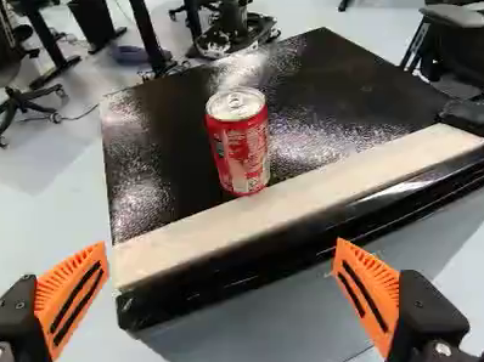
- For a two-finger grasp, how wide is the red can? Give it in cm.
- 5.4 centimeters
- Can you tell how far the pale strip is from the camera? Give it in cm.
- 28.8 centimeters
- i need the depth for the red can
Give it in cm.
- 25.2 centimeters
